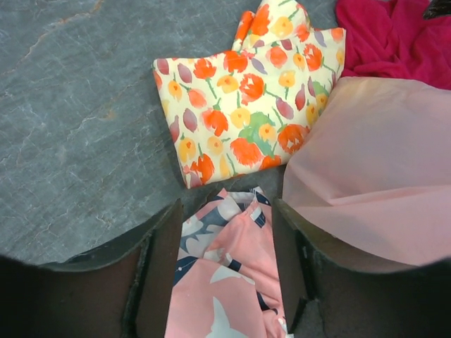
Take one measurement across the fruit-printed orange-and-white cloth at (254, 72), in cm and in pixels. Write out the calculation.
Actual span ≈ 22.4 cm
Edges: (240, 22), (280, 163)
Apparent span = √((280 − 240)² + (163 − 22)²) = 147 px
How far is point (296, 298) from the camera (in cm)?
9.6
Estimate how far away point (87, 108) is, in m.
0.367
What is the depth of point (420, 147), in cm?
25.9
